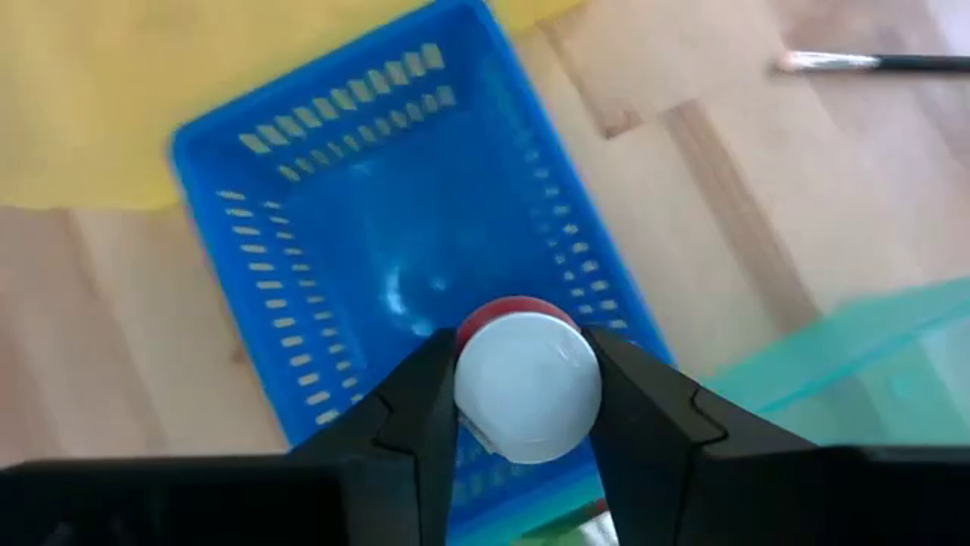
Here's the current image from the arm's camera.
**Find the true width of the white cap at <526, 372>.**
Approximately 1.1 inches.

